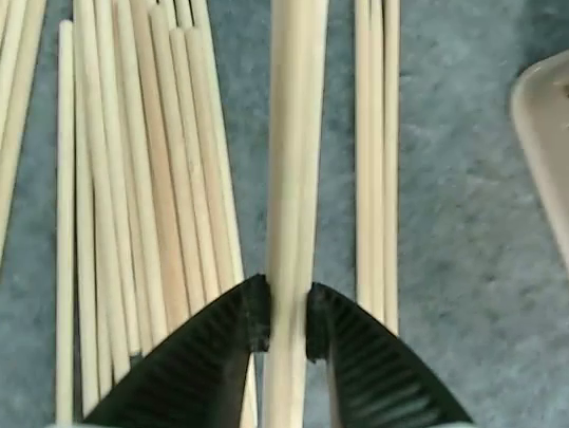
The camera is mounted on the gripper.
- is the point at (x=280, y=248) more distant from the lens than the point at (x=497, y=212)
Return JSON.
- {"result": false}
- Estimate how far from the lens the point at (x=184, y=40) is. Give it in cm. Return JSON.
- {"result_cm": 17.9}
- Does the point at (x=260, y=335) or the point at (x=410, y=134) sit farther from the camera? Return JSON.
- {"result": "point at (x=410, y=134)"}
- Need depth of the point at (x=486, y=426) from the camera. Give it in cm. Return JSON.
- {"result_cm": 20.1}
